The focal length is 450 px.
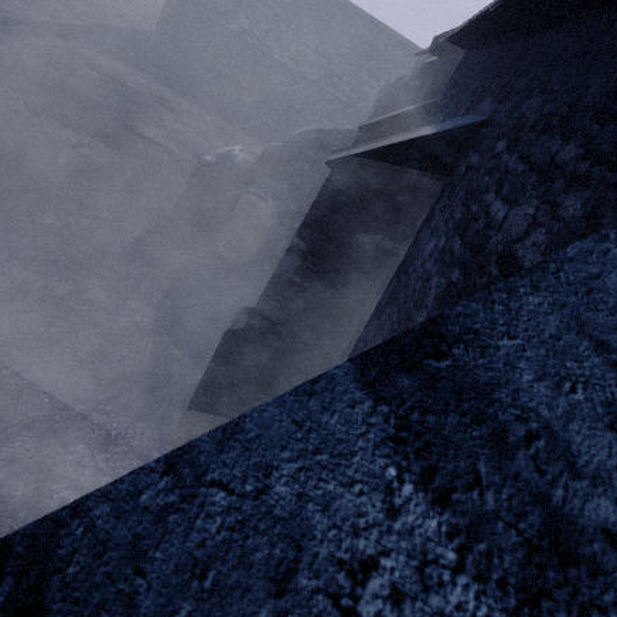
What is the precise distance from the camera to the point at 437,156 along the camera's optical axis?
4.42 metres

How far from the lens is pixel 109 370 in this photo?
7.54 metres

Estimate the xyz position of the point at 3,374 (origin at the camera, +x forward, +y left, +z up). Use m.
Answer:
(6.64, 4.18, -0.87)

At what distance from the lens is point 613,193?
1807mm

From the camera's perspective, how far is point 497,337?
0.66 m

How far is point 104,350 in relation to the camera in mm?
7788

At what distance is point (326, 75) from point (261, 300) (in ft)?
106

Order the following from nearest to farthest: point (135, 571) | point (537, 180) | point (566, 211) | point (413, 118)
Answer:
point (135, 571) < point (566, 211) < point (537, 180) < point (413, 118)

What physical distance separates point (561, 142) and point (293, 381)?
443 cm

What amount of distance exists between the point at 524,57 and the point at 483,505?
4.81 m

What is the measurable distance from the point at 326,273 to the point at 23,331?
5.06 m

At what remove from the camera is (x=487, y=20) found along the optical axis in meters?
4.70

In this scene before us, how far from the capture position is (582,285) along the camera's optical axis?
676 mm

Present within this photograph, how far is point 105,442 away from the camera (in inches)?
259

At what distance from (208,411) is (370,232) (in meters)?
3.48

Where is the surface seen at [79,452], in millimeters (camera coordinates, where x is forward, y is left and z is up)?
(6302, 2962, -1848)

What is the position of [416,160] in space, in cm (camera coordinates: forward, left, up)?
(447, -112, 152)

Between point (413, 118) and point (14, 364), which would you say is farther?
point (413, 118)

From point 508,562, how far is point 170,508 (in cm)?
41

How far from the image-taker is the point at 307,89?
1295 inches

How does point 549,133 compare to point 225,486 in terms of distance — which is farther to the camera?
point 549,133

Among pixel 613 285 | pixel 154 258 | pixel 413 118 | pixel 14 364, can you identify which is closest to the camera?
pixel 613 285
